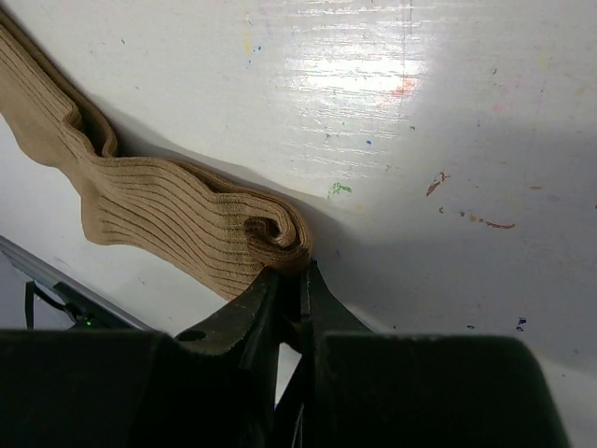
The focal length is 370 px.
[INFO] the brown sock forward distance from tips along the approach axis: 1.4 centimetres.
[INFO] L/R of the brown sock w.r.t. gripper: Left.
